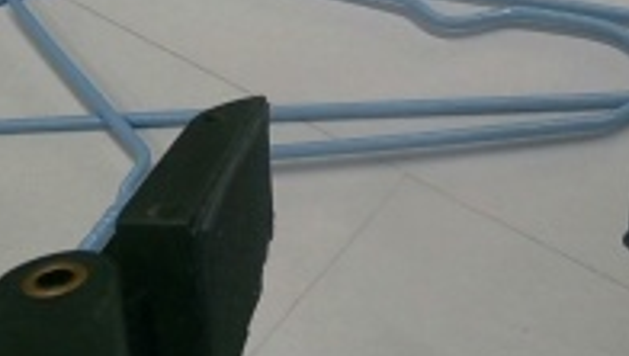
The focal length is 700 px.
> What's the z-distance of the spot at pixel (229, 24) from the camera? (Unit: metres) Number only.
0.263
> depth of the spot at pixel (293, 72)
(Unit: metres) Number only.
0.239
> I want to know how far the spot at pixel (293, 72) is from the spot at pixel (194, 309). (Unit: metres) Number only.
0.174
